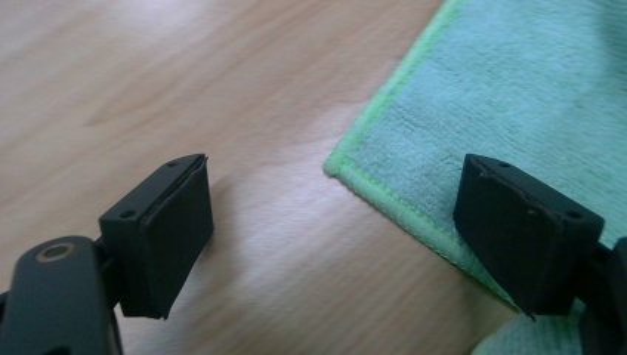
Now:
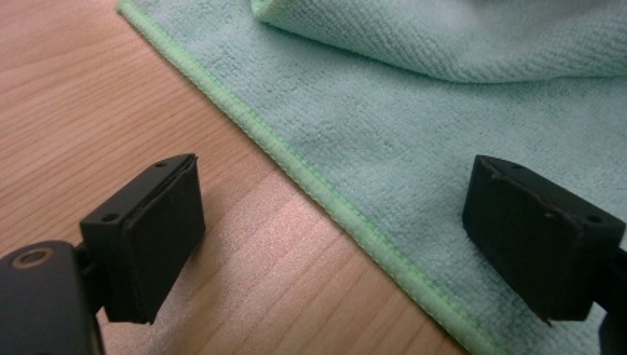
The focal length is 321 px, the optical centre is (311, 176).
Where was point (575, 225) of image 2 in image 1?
on the gripper
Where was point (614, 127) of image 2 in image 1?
out of view
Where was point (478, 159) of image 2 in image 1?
on the gripper
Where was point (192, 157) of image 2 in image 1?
on the gripper
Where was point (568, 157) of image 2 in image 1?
out of view
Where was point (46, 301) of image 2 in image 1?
on the gripper
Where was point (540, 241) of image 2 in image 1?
on the gripper
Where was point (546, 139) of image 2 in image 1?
out of view
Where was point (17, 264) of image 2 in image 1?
on the gripper
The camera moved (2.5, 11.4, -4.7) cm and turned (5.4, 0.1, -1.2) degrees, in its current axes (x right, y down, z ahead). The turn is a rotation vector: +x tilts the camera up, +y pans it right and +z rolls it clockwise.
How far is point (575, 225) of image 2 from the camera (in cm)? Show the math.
In image 1: it moves with the camera, so can't triangulate
Depth by eye ≈ 5.9 cm
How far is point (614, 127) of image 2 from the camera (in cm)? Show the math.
In image 1: out of view, so can't triangulate
Depth by eye ≈ 10.8 cm
